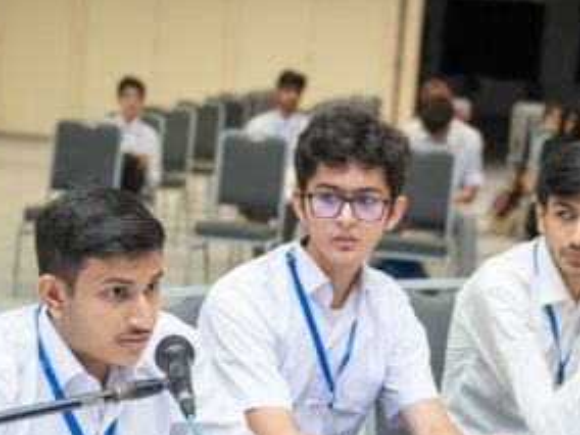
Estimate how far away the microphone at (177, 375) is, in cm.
136.6
